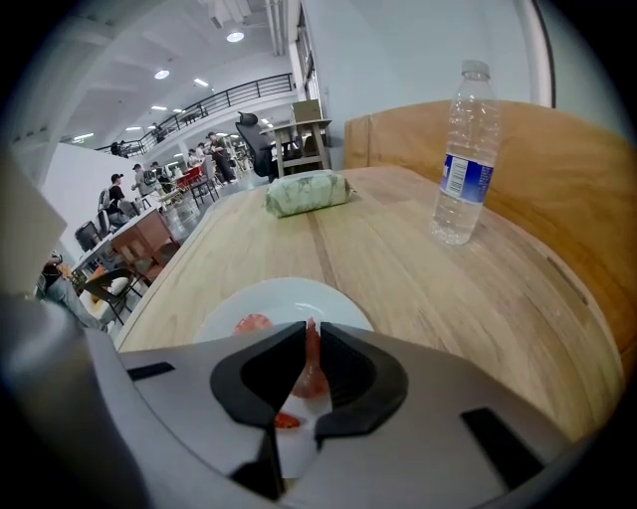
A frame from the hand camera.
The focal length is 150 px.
How far back from the surface at (360, 314) is the surface at (446, 168) along the optical axis? Give it in centimetres. Format: JSON
Answer: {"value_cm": 2.4}
Which is the closer of the two, the surface at (448, 236) or the surface at (232, 222)? Format: JSON
Answer: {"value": "surface at (448, 236)"}
What's the z-distance of the surface at (327, 207) from the camera? Give it in centimetres. Format: JSON
Answer: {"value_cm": 30.7}
I'd like to know the distance between the surface at (361, 297) and the surface at (260, 307). Give it in centimetres. Format: JSON
Answer: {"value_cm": 9.8}
